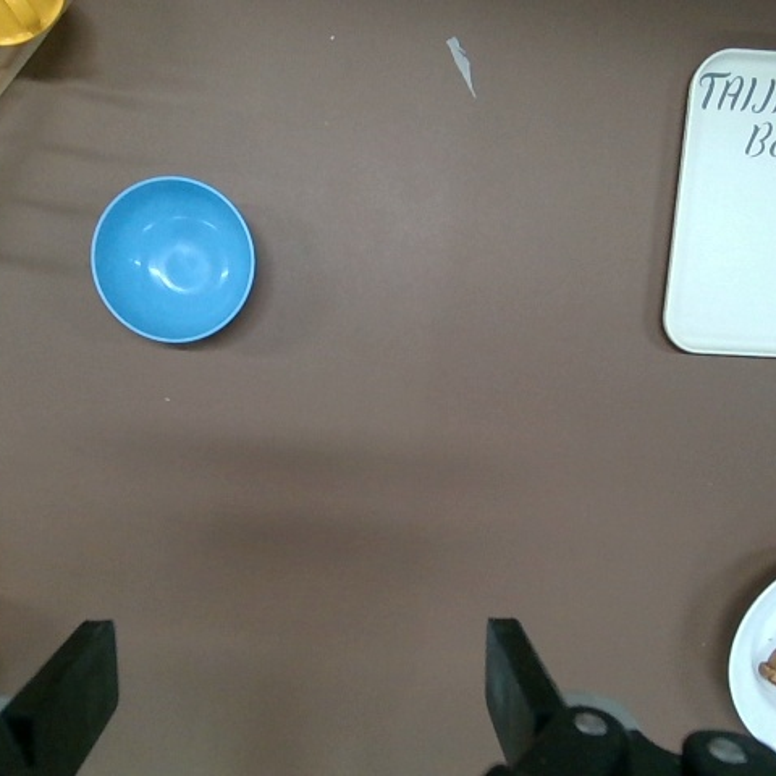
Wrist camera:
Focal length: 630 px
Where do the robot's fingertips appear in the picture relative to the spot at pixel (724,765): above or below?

above

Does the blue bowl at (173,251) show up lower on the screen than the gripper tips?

no

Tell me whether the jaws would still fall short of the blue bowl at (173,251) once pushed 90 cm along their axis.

no

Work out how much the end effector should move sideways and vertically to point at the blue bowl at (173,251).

left 13.9 cm, then up 15.4 cm

